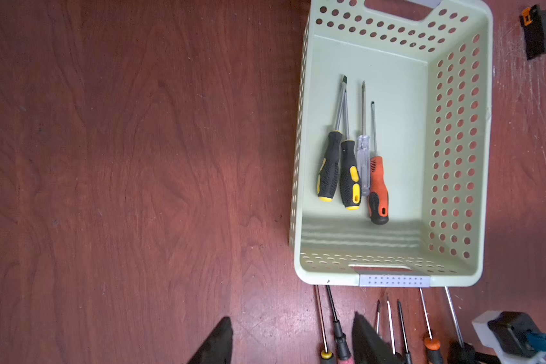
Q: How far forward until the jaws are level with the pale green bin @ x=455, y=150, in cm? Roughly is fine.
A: In the gripper's forward direction, the gap from the tips to the pale green bin @ x=455, y=150 measures 21 centimetres.
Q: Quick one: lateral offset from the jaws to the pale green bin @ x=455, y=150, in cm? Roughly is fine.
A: Relative to the jaws, the side-to-side position of the pale green bin @ x=455, y=150 is 21 centimetres right.
